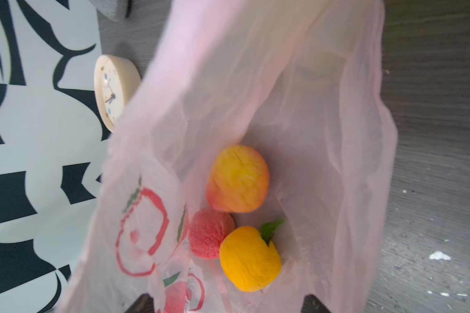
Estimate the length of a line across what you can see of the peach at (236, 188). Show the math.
Real size ≈ 6.4 cm
Edge pixels: (232, 212), (246, 146)
Size in pixels = √((246 − 232)² + (212 − 146)²) = 67 px
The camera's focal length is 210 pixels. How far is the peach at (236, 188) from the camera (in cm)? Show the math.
Distance from the camera = focal length × real size / size in pixels = 210 × 6.4 / 67 = 20.1 cm
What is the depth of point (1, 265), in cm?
46.9
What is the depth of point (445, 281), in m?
0.154
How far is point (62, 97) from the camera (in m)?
0.472
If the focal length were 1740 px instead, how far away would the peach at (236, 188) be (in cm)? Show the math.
Distance from the camera = focal length × real size / size in pixels = 1740 × 6.4 / 67 = 166.2 cm
